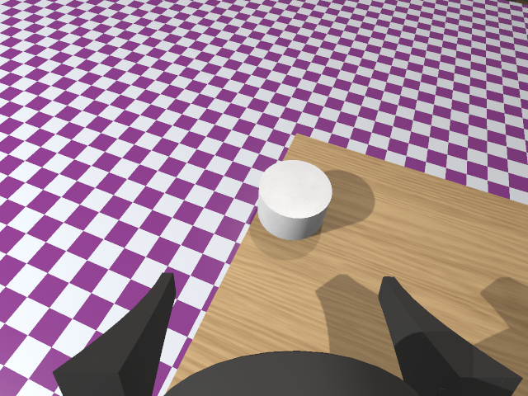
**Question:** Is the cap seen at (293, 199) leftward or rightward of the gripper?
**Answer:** right

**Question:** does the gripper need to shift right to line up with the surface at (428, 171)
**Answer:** yes

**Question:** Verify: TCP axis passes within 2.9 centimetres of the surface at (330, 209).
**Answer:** no

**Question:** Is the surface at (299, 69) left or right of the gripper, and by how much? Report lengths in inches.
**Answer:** right: 1.4

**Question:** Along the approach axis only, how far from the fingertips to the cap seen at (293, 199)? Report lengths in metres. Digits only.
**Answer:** 0.085

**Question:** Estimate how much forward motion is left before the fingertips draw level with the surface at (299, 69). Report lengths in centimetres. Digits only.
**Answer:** 28.5

